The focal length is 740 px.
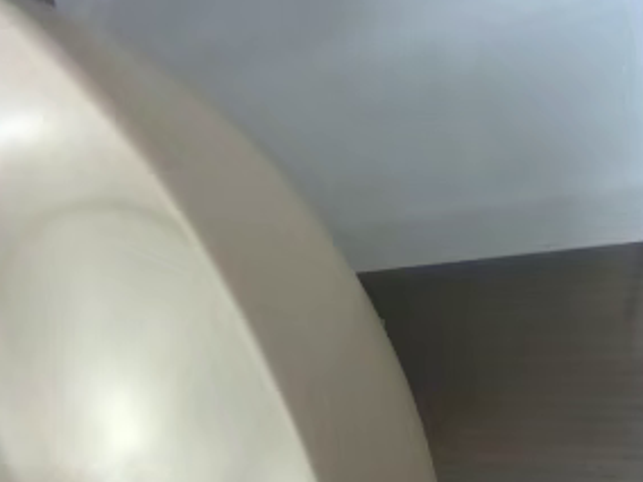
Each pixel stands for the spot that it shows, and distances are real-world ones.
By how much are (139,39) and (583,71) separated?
0.10m

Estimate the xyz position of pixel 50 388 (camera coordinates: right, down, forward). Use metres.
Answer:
(-0.065, 0.037, 0.195)

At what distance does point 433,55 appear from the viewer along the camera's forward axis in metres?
0.13

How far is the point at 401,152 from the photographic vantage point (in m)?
0.14

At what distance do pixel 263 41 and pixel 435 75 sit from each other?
0.04m

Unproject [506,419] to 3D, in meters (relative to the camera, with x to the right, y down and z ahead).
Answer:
(0.034, 0.033, 0.130)

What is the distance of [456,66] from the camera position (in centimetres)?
12.6

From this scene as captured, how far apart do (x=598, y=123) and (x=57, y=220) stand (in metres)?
0.12

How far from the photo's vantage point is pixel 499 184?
124 millimetres

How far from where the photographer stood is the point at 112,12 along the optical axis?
0.17m

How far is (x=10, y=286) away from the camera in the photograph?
0.20 m

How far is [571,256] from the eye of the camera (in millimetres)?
118

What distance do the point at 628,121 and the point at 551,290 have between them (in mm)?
31

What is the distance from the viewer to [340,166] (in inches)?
5.65

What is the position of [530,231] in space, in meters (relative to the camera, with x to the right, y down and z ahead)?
(0.036, -0.002, 0.122)

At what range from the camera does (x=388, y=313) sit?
14.2 cm
